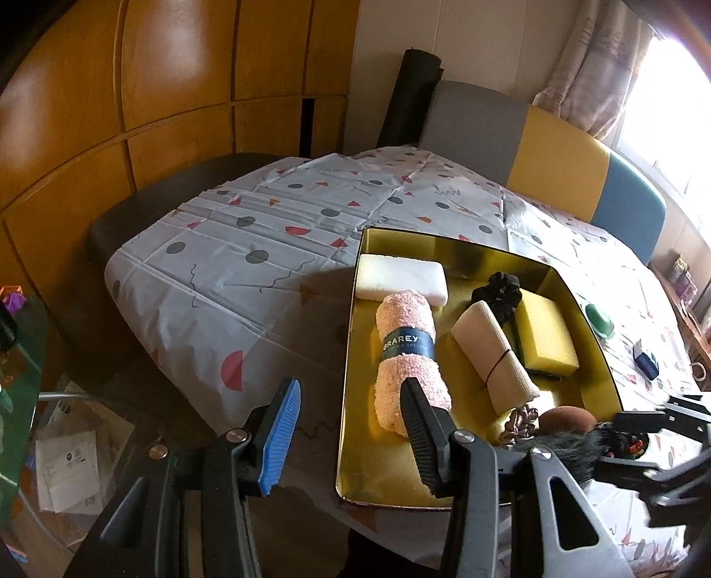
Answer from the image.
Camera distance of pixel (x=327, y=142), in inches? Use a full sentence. The distance from the camera to pixel (x=327, y=142) is 46.6 in.
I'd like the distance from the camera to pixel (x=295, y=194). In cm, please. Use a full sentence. Pixel (x=295, y=194) sits 47.0 cm from the camera.
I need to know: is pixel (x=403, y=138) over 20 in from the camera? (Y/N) Y
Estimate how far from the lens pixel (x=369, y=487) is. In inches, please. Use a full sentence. The camera sees pixel (x=369, y=487) at a depth of 6.5 in.
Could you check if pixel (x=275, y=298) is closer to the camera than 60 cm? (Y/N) Y
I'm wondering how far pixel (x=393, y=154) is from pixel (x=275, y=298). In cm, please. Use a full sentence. Measured point to point, pixel (x=275, y=298) and pixel (x=393, y=154) are 71.6 cm apart.
